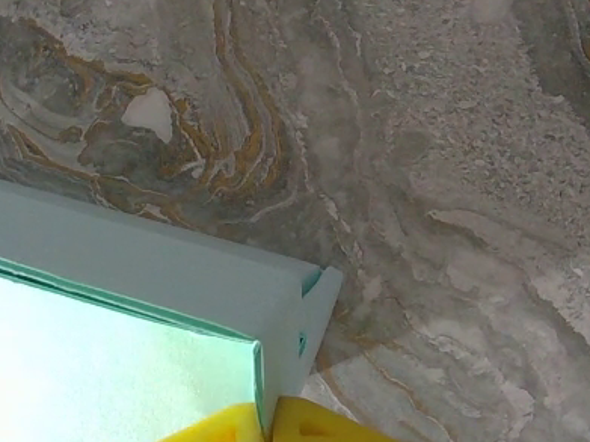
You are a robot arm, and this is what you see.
i need the depth for the point at (77, 39)
Reply in plain English.
The point at (77, 39) has a depth from the camera of 8.9 inches.
How far does the camera sit from the point at (543, 124)? Reply in plain English.
The distance between the lens and the point at (543, 124) is 8.0 inches.
How long would a straight line from the point at (64, 86) to the point at (464, 225) be? Reply in plain English.
The straight-line distance between the point at (64, 86) and the point at (464, 225) is 6.3 inches.
camera to the point at (240, 9) distance pls
Reply in plain English.
The depth of the point at (240, 9) is 8.5 inches.
